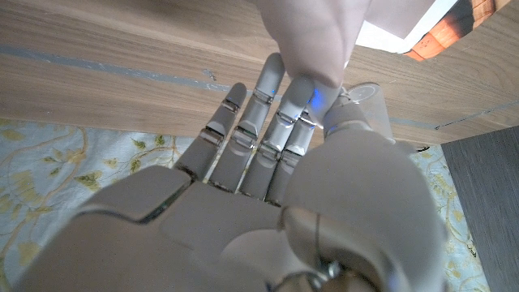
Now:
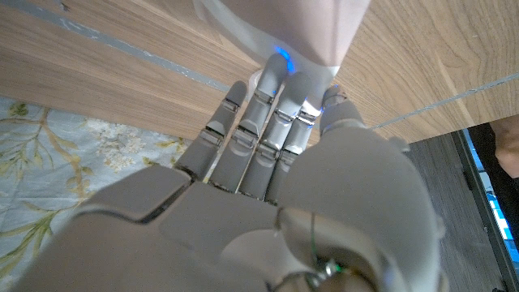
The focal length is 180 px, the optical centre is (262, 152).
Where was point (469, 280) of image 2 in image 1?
out of view
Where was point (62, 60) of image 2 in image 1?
[196, 107]
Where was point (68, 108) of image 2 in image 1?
[188, 134]
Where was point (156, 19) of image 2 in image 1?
hidden
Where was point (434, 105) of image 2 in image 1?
out of view
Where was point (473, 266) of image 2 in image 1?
out of view
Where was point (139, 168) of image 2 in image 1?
hidden
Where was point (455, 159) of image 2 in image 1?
out of view
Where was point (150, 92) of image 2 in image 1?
hidden
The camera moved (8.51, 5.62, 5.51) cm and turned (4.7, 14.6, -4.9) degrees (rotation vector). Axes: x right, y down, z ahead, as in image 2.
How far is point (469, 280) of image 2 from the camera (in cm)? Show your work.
Same point in image 1: out of view, so can't triangulate
Estimated depth ≈ 124.6 cm
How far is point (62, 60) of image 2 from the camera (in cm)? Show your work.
Same point in image 1: (196, 107)
Lens distortion: small, but non-square pixels can throw off triangulation
Estimated depth ≈ 26.7 cm
